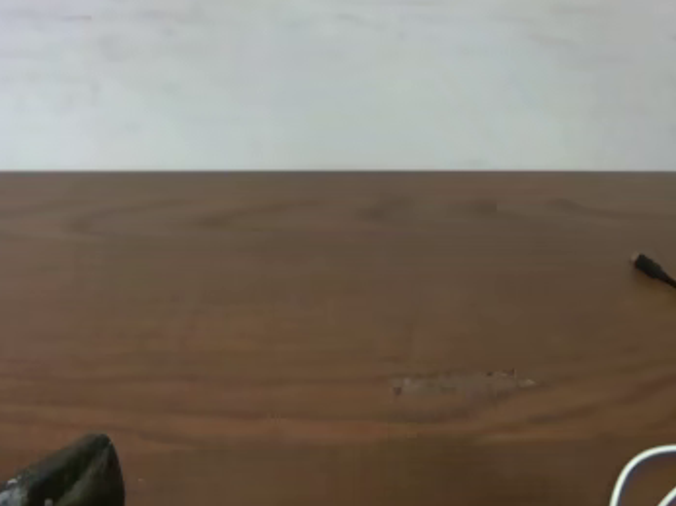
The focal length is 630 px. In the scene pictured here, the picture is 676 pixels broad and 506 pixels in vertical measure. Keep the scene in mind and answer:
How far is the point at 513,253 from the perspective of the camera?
1.561 feet

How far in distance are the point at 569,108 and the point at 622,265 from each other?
0.191m

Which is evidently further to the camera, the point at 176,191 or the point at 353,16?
the point at 176,191

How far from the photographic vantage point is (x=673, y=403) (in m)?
0.329

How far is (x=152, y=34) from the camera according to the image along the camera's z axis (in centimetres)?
56.9

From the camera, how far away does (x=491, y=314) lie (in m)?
0.410

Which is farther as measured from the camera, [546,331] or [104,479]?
[546,331]

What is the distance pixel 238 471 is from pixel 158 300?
0.166 m

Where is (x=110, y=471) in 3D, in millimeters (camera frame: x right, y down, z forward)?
(-33, 32, 97)

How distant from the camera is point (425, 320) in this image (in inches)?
16.03

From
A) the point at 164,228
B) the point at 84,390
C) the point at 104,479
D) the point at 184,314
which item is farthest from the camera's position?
the point at 164,228

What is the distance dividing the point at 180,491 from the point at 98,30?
421 millimetres

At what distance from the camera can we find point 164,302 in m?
0.440

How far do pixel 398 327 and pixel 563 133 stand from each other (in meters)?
0.304

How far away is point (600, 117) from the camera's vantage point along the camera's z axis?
1.892 feet

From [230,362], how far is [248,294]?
7.2 cm

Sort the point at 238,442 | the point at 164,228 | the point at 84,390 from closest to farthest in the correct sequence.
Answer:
the point at 238,442
the point at 84,390
the point at 164,228

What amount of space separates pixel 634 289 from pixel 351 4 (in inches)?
13.01

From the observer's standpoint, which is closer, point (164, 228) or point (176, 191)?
point (164, 228)

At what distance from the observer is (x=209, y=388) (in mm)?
364

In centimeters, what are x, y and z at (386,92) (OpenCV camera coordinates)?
(4.6, -14.6, 57.9)

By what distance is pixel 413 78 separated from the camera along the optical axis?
57.2 centimetres

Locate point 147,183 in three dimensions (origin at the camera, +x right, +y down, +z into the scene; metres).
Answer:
(-0.171, -0.063, 0.607)
